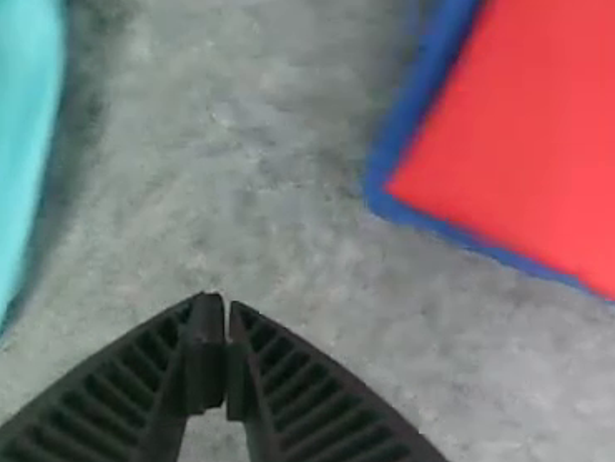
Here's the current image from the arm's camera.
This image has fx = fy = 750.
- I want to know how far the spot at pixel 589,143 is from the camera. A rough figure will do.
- Approx. 20 cm
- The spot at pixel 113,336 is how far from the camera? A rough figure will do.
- Approx. 23 cm
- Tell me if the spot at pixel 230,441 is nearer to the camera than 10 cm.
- No
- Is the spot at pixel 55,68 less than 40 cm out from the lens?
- Yes
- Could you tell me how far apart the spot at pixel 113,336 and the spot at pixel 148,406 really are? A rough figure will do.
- Approx. 13 cm
